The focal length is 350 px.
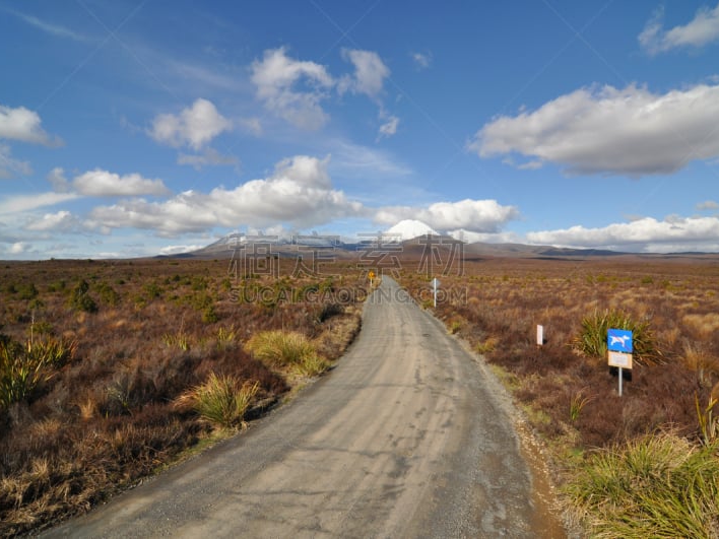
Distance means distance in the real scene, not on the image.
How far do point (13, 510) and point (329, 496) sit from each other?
374 cm

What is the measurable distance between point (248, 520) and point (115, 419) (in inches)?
141

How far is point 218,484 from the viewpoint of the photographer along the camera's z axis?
15.5 feet

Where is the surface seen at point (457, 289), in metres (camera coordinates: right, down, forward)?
(10.14, 2.17, 36.39)

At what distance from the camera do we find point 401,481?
4879mm

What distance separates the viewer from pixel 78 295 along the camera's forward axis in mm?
20523

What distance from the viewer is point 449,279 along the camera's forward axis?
5369 centimetres

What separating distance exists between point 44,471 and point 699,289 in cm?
4662

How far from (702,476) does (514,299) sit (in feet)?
74.9

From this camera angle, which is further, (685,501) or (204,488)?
(204,488)

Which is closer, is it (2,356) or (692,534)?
(692,534)

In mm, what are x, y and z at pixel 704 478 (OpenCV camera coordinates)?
(3885, 2369, 4049)

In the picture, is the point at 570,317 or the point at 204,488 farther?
the point at 570,317

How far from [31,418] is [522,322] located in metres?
16.9

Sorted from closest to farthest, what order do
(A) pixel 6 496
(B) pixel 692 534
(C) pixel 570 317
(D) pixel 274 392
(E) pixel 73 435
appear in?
(B) pixel 692 534 < (A) pixel 6 496 < (E) pixel 73 435 < (D) pixel 274 392 < (C) pixel 570 317

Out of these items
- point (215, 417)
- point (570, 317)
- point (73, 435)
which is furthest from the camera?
point (570, 317)

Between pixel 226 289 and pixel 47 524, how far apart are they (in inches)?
1187

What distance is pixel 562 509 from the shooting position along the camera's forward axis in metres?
4.44

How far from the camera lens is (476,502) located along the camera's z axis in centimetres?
451

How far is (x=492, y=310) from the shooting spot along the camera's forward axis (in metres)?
20.7

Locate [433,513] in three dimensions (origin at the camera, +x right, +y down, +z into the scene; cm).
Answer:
(89, 299, 427)

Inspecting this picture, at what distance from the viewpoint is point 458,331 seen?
16868mm

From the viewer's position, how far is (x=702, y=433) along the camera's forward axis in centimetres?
560
